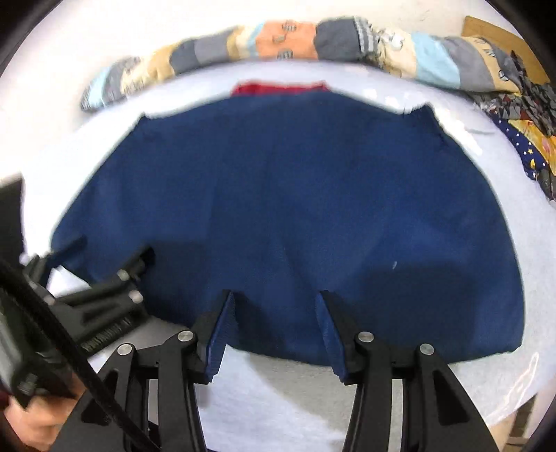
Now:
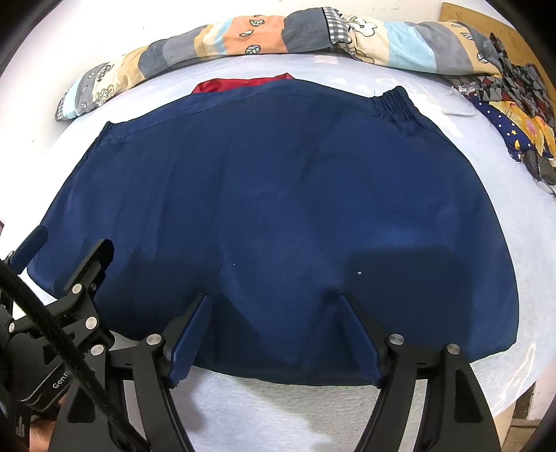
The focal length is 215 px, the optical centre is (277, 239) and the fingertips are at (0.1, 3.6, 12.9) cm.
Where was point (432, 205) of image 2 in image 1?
[455, 216]
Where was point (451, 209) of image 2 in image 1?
[471, 220]
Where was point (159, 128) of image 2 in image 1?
[196, 125]
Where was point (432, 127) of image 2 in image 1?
[456, 144]
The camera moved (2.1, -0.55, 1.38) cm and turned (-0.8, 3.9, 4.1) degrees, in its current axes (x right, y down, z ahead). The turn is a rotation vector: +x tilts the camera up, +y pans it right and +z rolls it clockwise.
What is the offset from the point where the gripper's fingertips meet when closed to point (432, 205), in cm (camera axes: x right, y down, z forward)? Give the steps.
Same point in image 1: (455, 216)
Lens distortion: too large to triangulate
Depth by eye: about 13.1 cm
Right of the camera: about 11.8 cm
Down from the camera: about -2.6 cm
Offset = (right, down, depth) - fingertips = (11.8, -2.6, 13.1) - (0.1, 3.6, 12.9) = (11.7, -6.2, 0.2) cm
Would the fingertips close on that exact spot? no
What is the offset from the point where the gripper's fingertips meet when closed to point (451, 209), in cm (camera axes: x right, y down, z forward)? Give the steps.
Same point in image 1: (471, 220)
Lens distortion: too large to triangulate
Depth by eye: about 12.8 cm
Right of the camera: about 13.8 cm
Down from the camera: about -2.4 cm
Offset = (right, down, depth) - fingertips = (13.8, -2.4, 12.8) - (0.1, 3.6, 12.9) = (13.7, -6.0, -0.1) cm
Would the fingertips close on that exact spot? no
